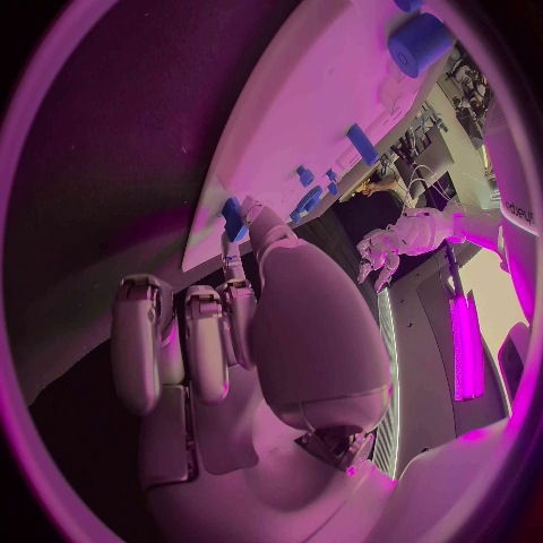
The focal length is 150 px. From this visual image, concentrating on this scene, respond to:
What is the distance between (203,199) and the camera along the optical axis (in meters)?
0.098

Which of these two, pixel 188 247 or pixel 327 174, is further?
pixel 327 174

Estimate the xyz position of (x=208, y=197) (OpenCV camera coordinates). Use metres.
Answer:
(-0.042, -0.043, 0.100)

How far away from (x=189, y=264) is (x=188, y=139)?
5.08 inches

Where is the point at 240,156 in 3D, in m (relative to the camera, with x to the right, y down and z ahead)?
(-0.015, -0.052, 0.076)

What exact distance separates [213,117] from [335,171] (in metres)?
0.243

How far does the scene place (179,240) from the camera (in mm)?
122

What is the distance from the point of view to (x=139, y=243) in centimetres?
8.5

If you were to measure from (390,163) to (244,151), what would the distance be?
1655 mm

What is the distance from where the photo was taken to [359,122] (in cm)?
12.5

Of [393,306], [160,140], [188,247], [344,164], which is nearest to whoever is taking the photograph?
[160,140]

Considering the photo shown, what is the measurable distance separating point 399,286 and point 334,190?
2983mm

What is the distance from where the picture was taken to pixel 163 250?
11.4cm

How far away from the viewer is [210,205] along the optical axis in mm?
110

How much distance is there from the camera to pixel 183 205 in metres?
0.094

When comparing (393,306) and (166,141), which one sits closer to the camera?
(166,141)

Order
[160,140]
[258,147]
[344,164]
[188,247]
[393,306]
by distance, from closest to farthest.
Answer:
[160,140]
[258,147]
[188,247]
[344,164]
[393,306]

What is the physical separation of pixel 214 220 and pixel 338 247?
2.027 m

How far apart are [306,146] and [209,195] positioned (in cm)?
8.5

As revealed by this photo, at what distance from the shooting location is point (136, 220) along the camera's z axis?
0.227 feet

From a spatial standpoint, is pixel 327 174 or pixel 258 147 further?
pixel 327 174

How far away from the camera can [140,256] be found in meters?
0.095

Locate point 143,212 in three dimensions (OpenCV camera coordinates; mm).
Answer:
(-73, -28, 70)
